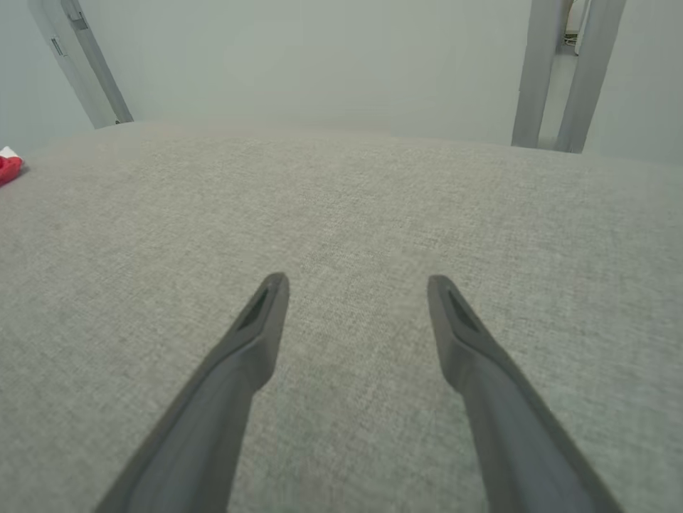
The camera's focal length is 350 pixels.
From the surface at (299, 494) to the surface at (544, 387) it is 75 mm.
From the surface at (365, 150) to the surface at (409, 302) it is 160 mm.
From the surface at (76, 363) to the surface at (104, 110) it is 964 mm.
The distance from the camera to the surface at (104, 110) minus the distance to the surface at (365, 150) comes out to 601 mm.
From the lens, the surface at (544, 387) is about 101 mm away.
From the lens, the surface at (681, 360) is about 101 mm away.
The estimated depth of the surface at (299, 494) from the camera is 90 mm.
The surface at (76, 363) is at a depth of 135 mm.
